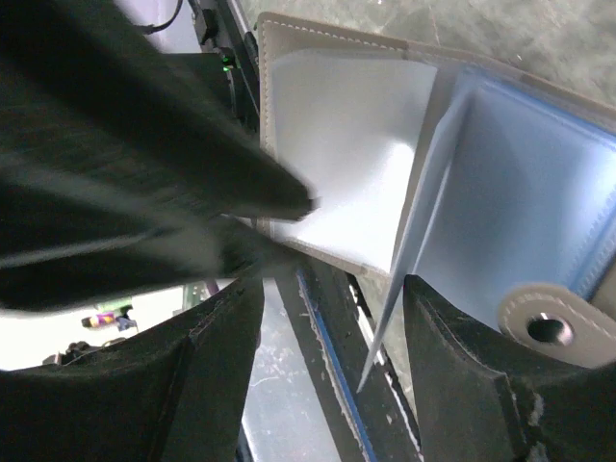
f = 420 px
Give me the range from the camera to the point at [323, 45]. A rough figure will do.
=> approximately 15 cm
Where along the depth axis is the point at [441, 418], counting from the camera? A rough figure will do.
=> approximately 8 cm
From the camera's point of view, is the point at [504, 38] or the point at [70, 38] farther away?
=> the point at [504, 38]
